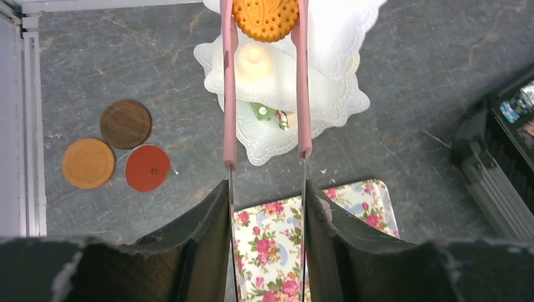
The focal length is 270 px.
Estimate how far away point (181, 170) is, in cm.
49.1
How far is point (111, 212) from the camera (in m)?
0.48
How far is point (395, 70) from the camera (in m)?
0.53
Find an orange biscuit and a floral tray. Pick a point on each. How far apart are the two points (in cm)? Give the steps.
Orange biscuit: pixel (266, 18), depth ~ 17.3 cm
Floral tray: pixel (267, 223), depth ~ 48.7 cm
Offset in the image plane ~ 21.2 cm
Depth offset = 48.7 - 17.3 = 31.4 cm
Total distance = sqrt(offset in the image plane**2 + depth offset**2) = sqrt(21.2**2 + 31.4**2) = 37.9 cm
